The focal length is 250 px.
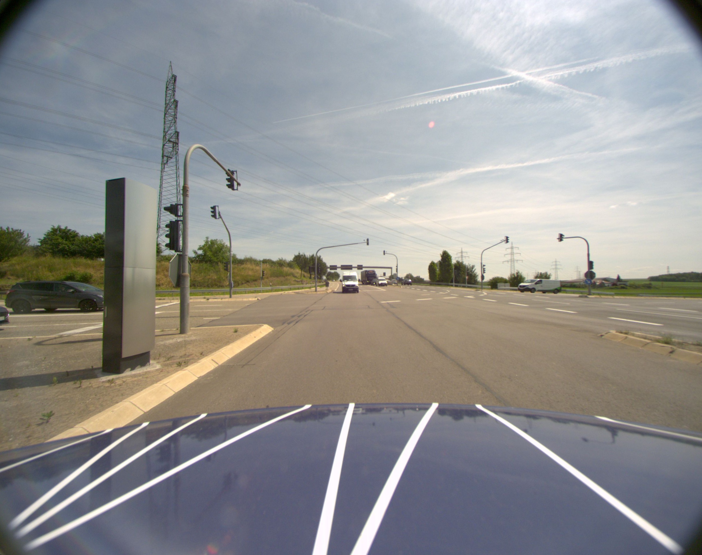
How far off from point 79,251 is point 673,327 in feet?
172

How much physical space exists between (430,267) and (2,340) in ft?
247

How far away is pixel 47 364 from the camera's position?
188 inches

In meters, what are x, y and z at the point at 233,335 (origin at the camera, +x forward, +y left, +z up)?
(6.88, 3.32, -1.54)

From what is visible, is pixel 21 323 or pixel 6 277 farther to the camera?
pixel 6 277

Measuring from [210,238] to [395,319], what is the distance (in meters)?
41.4

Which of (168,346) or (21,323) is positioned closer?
(168,346)

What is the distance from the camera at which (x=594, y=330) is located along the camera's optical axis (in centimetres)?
771

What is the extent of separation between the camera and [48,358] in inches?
204

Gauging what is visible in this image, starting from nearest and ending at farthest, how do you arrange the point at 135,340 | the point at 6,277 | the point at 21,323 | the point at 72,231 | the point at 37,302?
the point at 135,340 → the point at 21,323 → the point at 37,302 → the point at 6,277 → the point at 72,231

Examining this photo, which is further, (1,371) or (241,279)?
(241,279)

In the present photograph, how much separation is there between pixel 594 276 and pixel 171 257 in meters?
32.4

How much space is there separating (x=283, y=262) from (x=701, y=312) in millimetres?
51188

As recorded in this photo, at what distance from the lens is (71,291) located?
544 inches

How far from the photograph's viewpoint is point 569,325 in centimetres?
842

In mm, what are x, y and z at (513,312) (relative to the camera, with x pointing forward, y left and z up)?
(11623, -7616, -1521)

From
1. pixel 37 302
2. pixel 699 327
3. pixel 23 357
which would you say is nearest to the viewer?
pixel 23 357

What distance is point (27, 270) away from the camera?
28387 millimetres

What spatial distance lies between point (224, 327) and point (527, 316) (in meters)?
11.9

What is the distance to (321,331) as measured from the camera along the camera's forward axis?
8.10 m

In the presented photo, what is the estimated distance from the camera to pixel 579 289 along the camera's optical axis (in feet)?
138

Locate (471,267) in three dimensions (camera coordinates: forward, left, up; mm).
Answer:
(55417, -26696, 2875)

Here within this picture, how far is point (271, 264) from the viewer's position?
4757cm
